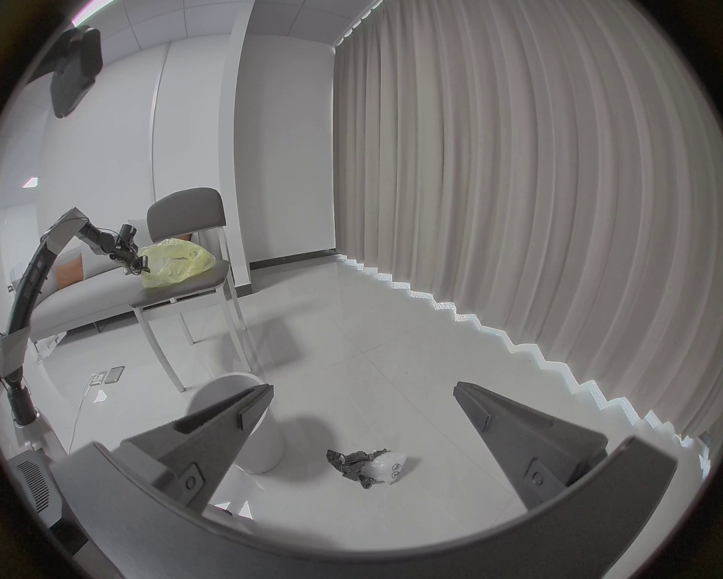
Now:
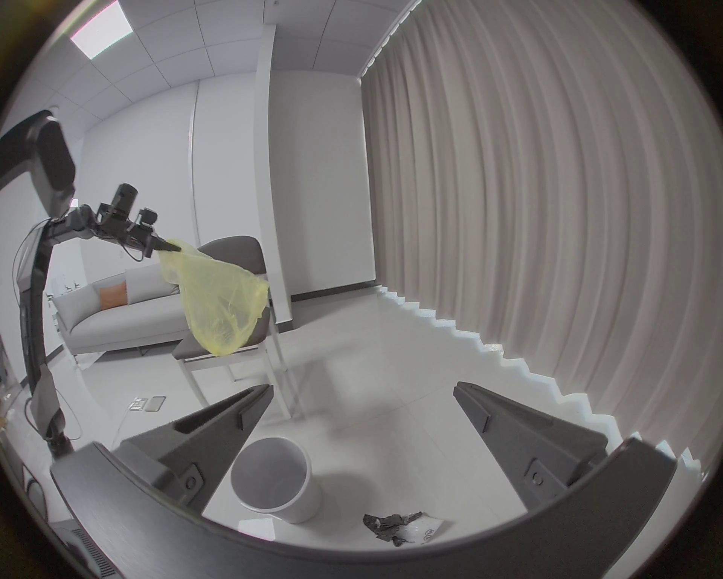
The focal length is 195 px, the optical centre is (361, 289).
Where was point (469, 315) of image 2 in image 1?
[423, 276]
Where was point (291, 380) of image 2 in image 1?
[250, 338]
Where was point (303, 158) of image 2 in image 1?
[268, 123]
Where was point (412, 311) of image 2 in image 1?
[371, 276]
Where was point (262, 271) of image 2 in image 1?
[221, 223]
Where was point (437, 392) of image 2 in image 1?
[394, 341]
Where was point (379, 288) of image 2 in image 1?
[338, 257]
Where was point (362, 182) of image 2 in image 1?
[326, 150]
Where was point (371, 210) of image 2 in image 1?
[334, 179]
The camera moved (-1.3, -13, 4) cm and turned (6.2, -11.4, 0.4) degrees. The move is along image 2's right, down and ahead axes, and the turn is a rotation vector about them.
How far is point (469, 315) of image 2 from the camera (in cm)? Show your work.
In image 1: (423, 276)
Lens distortion: too large to triangulate
Depth ≈ 121.6 cm
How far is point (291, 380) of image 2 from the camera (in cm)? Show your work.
In image 1: (250, 338)
Lens distortion: too large to triangulate
Depth ≈ 100.1 cm
